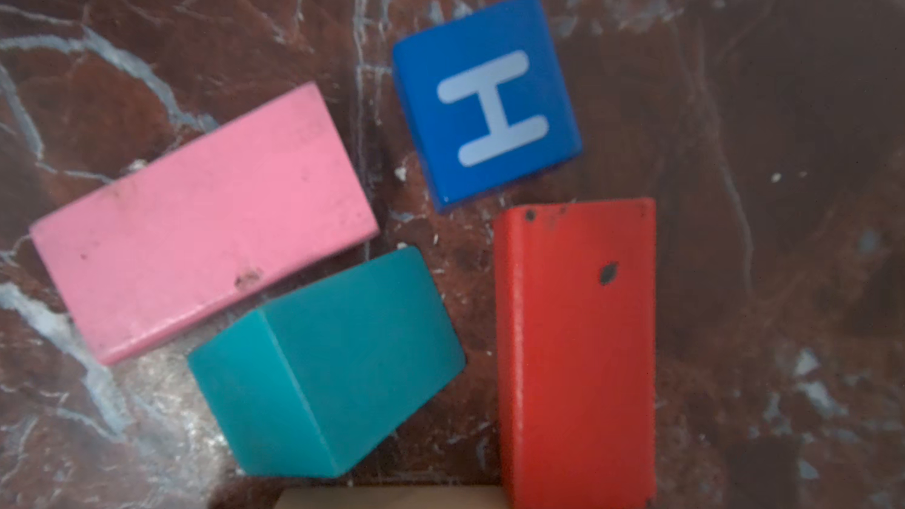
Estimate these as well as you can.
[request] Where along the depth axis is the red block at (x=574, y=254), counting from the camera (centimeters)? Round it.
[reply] 8
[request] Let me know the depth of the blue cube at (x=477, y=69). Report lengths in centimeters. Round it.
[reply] 8
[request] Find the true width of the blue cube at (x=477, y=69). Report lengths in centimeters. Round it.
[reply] 3
